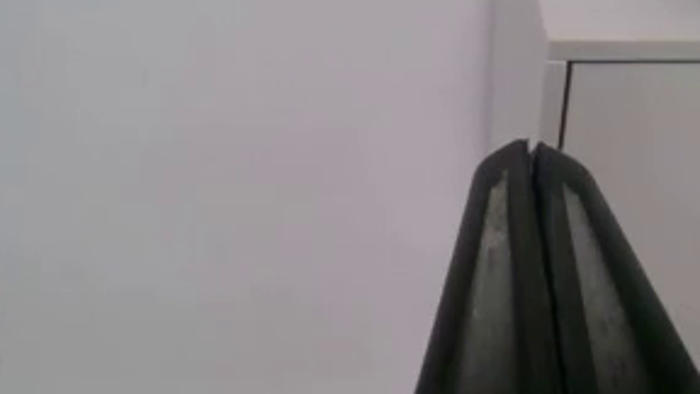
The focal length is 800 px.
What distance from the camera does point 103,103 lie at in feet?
2.523

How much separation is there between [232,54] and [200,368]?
45.6 centimetres

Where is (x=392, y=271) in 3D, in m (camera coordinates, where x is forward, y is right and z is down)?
(0.888, 0.048, 0.083)

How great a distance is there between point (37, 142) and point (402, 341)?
454 millimetres

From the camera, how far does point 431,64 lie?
28.28 inches

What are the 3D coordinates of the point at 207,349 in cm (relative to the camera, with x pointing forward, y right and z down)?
(99.6, -17.0, 18.5)

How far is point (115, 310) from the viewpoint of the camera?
3.133ft

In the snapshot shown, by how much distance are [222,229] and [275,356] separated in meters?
0.214

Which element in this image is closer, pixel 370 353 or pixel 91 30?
pixel 91 30

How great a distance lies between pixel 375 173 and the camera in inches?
31.58

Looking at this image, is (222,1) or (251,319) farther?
(251,319)

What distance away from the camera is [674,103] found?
368 mm

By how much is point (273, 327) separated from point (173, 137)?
0.282 metres

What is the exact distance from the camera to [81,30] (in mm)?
723

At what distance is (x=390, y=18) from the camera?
2.272 ft

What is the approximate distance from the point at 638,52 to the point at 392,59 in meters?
0.383

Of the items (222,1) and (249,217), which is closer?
(222,1)

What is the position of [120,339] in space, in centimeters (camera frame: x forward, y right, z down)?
(98.8, -26.9, 16.9)

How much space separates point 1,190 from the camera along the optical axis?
0.847 metres

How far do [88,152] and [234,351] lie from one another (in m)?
0.319

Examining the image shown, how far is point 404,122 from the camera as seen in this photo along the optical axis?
759mm
